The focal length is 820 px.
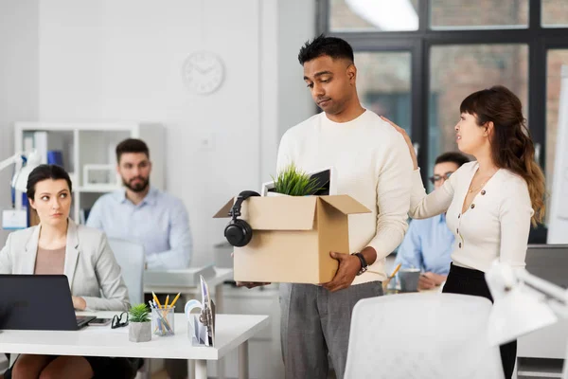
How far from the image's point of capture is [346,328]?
2.39 meters

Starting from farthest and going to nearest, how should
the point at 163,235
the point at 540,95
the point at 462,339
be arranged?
the point at 540,95 → the point at 163,235 → the point at 462,339

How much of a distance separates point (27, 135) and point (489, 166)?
3.79 metres

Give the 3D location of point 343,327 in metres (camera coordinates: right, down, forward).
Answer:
(0.17, 0.40, 2.39)

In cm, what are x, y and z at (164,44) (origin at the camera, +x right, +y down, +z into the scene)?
(-85, -103, 584)

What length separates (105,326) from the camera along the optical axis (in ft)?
9.33

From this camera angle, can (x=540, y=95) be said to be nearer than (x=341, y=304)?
No

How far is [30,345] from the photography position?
2.59 metres

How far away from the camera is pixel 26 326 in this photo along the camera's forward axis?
2.79 m

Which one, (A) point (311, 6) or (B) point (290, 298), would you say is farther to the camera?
(A) point (311, 6)

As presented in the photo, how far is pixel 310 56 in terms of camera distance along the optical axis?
7.89 feet

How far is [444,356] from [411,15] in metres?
4.05

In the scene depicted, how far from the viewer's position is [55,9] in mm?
5945

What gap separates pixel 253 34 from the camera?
5.71m

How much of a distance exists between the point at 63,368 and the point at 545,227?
153 inches

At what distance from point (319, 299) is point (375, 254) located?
218mm

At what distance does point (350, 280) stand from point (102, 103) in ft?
13.1

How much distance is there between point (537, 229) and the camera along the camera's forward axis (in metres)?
5.73

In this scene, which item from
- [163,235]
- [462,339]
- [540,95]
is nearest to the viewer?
[462,339]

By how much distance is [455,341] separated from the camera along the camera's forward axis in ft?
7.18

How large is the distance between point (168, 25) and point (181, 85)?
442mm

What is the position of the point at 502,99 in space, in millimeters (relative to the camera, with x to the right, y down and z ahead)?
(658, -270, 2479)
